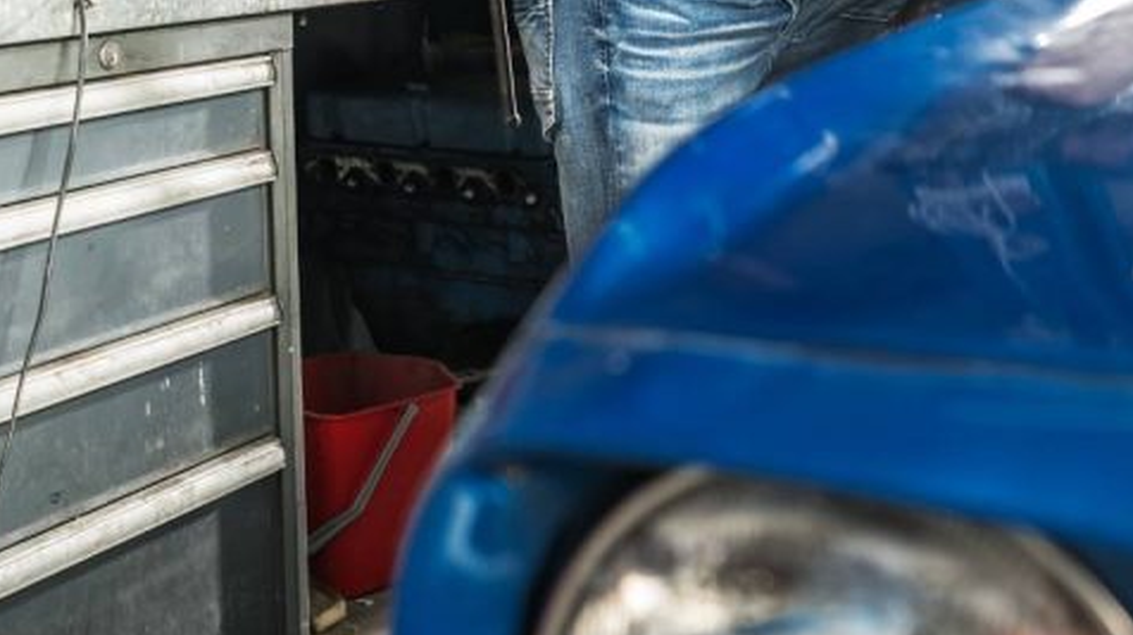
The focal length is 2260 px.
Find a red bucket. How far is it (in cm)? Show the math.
Location: (367, 457)
Opposite edges: (341, 593), (384, 353)
Span in the image = √((384 - 341)² + (593 - 353)²) = 244 px
Actual span ≈ 31.3 cm
Distance from the camera = focal length × actual span / span in the image = 2260 × 31.3 / 244 = 289.9 cm
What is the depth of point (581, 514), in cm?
92.2
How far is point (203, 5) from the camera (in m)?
2.288
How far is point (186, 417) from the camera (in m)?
2.293
